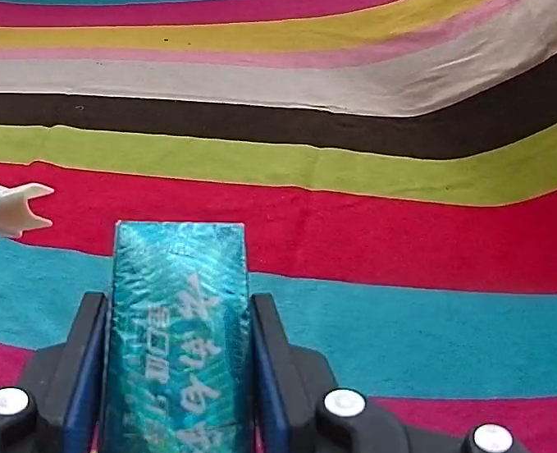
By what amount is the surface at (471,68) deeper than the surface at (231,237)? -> 0.230 meters
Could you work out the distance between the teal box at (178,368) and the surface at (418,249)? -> 0.210 meters
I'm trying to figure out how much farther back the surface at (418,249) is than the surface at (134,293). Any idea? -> 0.178 meters
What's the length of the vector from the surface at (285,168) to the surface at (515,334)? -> 0.171 meters
